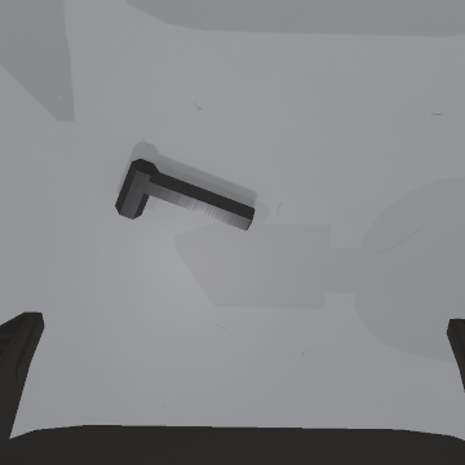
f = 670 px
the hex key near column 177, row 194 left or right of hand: left
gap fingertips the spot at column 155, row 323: 0.065 meters
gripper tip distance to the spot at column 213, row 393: 0.085 meters
